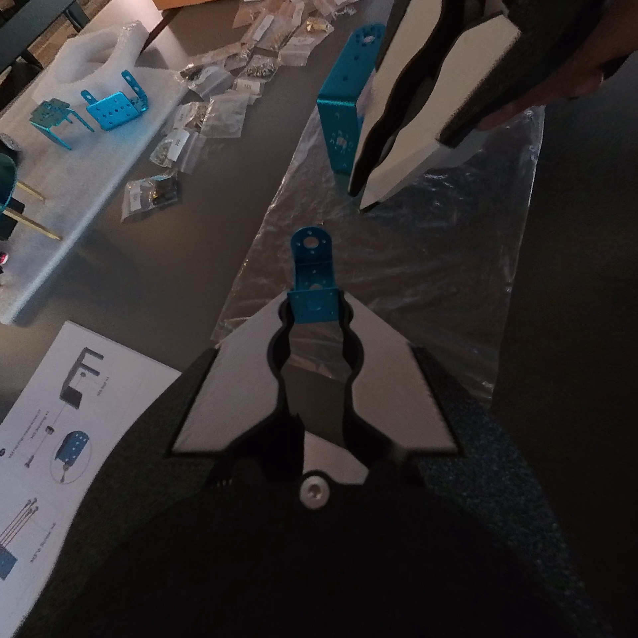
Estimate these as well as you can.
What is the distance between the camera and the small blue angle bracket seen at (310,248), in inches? around 6 in
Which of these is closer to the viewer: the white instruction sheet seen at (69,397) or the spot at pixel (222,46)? the white instruction sheet seen at (69,397)
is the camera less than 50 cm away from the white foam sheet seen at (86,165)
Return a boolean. true
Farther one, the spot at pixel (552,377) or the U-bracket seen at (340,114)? the U-bracket seen at (340,114)
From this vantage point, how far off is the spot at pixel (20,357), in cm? around 22 cm
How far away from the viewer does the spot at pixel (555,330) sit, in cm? around 14 cm
